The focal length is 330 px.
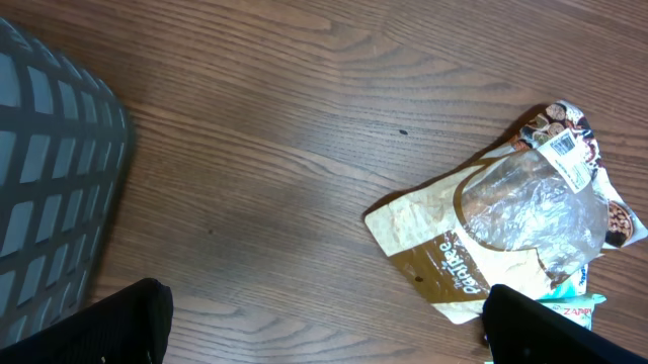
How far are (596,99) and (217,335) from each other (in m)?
0.454

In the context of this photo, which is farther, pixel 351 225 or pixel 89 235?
pixel 351 225

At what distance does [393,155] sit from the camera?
32.0 centimetres

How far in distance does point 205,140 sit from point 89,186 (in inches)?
3.92

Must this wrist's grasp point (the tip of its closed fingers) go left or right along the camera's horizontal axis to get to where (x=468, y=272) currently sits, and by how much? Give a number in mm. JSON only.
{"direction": "right", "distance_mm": 125}

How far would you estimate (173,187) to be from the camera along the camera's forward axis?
0.302 meters

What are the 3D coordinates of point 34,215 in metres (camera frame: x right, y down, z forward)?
(-0.160, 0.018, 0.179)

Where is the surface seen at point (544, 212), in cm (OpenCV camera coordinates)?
(18.9, 2.6, 28.3)

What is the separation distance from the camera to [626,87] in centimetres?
34.1

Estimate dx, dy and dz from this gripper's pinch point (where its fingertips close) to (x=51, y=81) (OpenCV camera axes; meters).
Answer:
(-0.143, -0.087, 0.076)

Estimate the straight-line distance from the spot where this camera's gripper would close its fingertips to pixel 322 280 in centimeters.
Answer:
23.6

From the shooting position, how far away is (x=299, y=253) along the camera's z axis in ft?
1.045

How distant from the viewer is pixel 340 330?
32.9 cm

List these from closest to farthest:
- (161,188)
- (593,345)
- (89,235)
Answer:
(593,345) < (89,235) < (161,188)

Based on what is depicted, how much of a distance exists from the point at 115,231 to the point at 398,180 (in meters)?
0.269

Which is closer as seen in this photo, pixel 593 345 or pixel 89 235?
pixel 593 345

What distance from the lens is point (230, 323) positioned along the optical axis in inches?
12.49

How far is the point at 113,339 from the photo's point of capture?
0.074m

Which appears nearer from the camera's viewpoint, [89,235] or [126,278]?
[89,235]

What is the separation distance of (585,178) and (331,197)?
0.226 m

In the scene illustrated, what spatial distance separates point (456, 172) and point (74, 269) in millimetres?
343

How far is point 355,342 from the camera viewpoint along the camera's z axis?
1.087 ft

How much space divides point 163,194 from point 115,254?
0.071 metres

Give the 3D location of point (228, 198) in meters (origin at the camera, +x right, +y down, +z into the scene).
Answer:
(-0.091, 0.015, 0.308)

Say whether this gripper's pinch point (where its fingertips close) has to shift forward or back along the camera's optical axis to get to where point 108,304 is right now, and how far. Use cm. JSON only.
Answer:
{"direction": "back", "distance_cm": 2.1}

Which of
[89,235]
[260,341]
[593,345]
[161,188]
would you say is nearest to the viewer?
[593,345]

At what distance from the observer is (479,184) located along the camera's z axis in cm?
29.2
